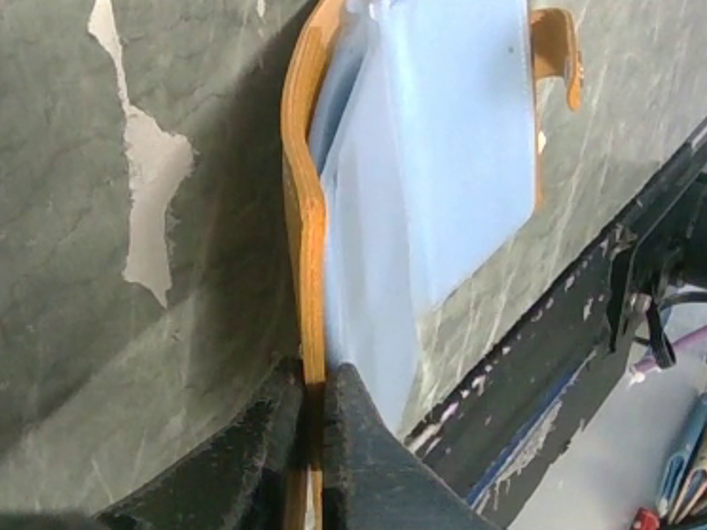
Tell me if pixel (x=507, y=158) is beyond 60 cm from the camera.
No
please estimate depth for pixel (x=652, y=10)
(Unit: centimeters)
35.5 cm
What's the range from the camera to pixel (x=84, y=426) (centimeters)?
15.2 cm
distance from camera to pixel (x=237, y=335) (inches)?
7.2 in
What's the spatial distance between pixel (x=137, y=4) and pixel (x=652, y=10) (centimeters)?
28.3 cm
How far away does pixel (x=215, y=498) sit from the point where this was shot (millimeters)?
84 mm
